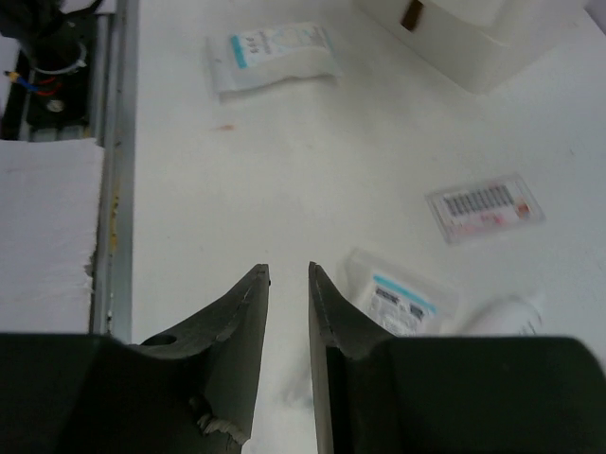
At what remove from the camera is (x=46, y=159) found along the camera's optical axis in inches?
16.45

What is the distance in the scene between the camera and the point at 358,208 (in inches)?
16.19

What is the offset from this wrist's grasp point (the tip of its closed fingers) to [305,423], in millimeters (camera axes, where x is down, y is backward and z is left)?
(146, -165, -8)

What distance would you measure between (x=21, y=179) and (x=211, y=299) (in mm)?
259

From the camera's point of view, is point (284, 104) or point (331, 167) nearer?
point (331, 167)

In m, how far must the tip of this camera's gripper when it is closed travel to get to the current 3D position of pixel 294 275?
0.23

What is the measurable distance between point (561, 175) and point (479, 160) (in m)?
0.10

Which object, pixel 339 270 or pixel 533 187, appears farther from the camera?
pixel 533 187

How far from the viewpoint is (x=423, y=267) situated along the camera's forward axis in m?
0.38

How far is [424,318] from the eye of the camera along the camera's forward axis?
0.32 m

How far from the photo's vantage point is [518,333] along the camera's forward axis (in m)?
0.32

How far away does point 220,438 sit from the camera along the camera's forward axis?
0.258 ft

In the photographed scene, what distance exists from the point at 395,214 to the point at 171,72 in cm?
34.7

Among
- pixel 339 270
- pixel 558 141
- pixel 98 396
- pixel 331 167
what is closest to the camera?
pixel 98 396

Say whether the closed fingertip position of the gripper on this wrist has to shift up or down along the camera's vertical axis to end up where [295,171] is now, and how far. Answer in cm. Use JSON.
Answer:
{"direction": "up", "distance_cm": 8.7}

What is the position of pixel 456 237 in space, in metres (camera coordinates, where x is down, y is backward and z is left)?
(0.006, -0.401, -0.167)

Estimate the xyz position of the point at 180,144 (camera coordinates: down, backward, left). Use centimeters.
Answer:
(-10.5, -43.8, 14.6)

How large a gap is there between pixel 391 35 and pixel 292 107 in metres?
0.21

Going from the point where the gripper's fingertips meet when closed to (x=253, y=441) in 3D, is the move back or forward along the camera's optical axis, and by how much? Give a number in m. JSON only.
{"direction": "forward", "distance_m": 0.157}

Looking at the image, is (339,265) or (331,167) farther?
(331,167)

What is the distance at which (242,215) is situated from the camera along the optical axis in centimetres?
40.0

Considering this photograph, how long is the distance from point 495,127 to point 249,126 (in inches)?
12.43

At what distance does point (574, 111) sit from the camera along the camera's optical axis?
19.53 inches

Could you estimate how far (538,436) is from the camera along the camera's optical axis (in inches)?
1.14

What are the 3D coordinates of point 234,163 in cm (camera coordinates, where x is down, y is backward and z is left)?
(-8.0, -43.0, 8.0)

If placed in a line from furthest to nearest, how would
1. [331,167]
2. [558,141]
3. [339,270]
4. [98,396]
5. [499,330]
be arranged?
1. [558,141]
2. [331,167]
3. [339,270]
4. [499,330]
5. [98,396]

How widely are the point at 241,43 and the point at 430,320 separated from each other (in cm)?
39.5
